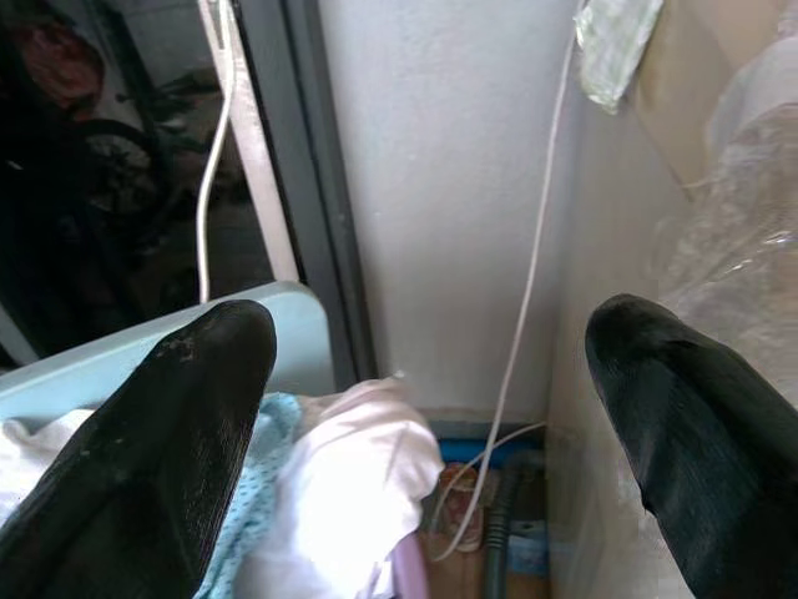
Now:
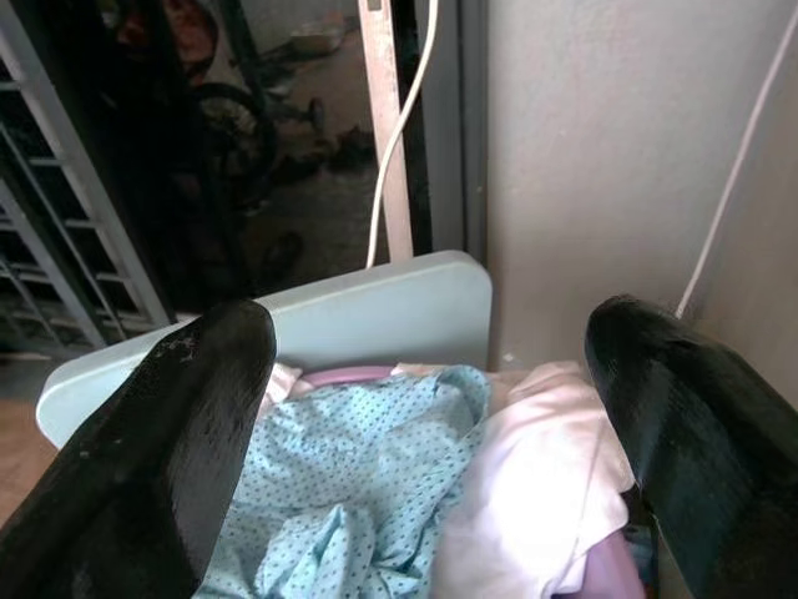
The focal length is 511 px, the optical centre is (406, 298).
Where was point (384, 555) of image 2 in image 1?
hidden
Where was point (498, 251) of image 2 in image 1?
[373, 273]
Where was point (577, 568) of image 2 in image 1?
[386, 575]
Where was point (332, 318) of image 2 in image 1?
hidden
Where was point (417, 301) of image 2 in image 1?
hidden
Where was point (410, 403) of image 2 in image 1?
hidden
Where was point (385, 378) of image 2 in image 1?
hidden
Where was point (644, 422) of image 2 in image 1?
on the gripper
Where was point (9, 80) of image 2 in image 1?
out of view
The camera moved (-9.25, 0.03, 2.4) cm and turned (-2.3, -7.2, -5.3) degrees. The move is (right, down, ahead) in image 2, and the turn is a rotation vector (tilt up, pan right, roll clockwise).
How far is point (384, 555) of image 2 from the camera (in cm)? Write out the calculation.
Match in image 1: hidden, so can't triangulate
Estimated depth ≈ 28.4 cm
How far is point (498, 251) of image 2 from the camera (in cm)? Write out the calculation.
Match in image 1: (373, 273)
Lens distortion: small
With the camera's turn undone = (373, 273) rotated by (2.3, 7.2, 5.3) degrees = (441, 252)
Disparity in x = 441 − 498 = -57 px
Pixels from centre = 441 − 406 = 35 px
Depth = (focal length × move right − pixels from centre × move ahead) ÷ disparity = (511 × (-9.25) − 35 × 2.4) ÷ (-57) = (-4726.75 − 84) ÷ (-57) = -4810.75 ÷ (-57) = 84.4 cm
